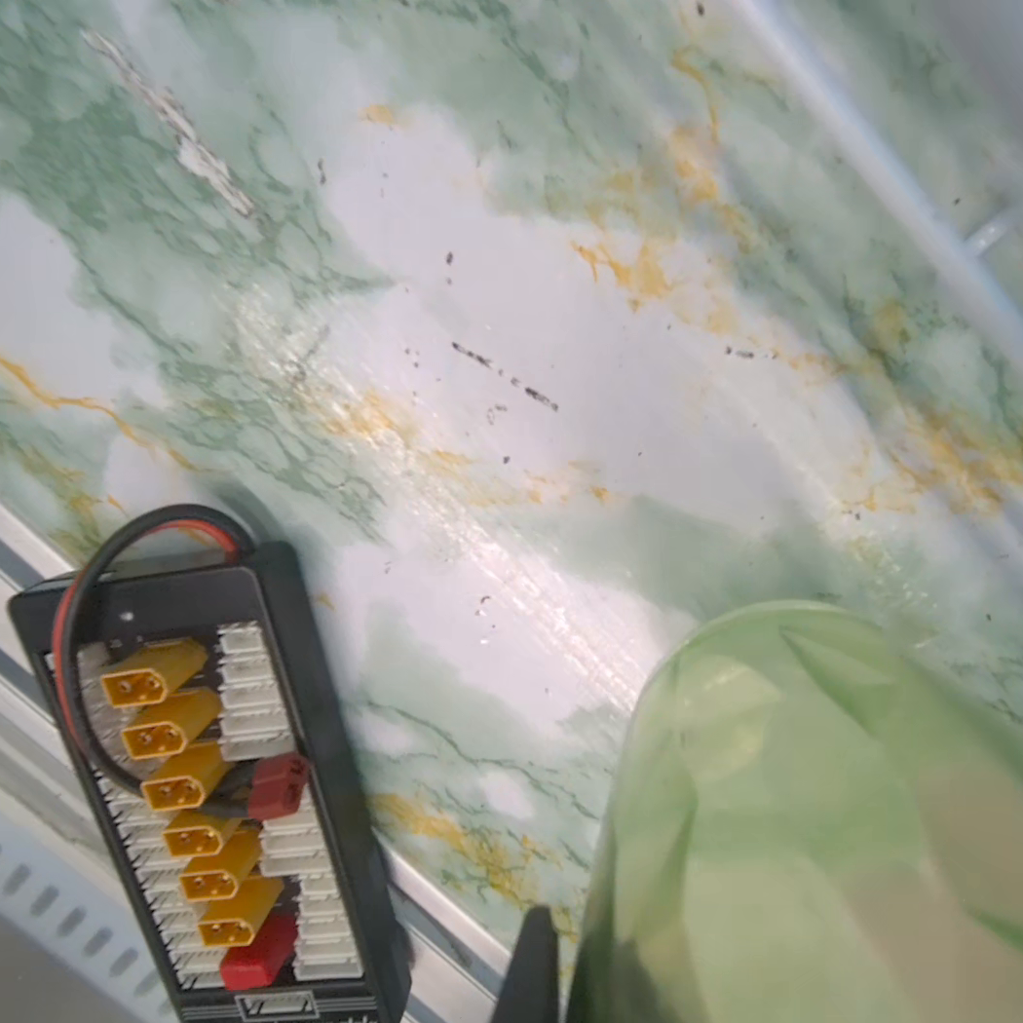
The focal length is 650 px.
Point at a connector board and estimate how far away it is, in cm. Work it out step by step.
Location: (244, 846)
Edge pixels: (111, 847), (357, 777)
Span in the image = √((357 - 111)² + (847 - 777)²) = 256 px
True span ≈ 7.0 cm
Distance from the camera = focal length × true span / span in the image = 650 × 7.0 / 256 = 17.8 cm
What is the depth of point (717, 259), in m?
0.138
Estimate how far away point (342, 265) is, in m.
0.146
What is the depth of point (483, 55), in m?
0.130
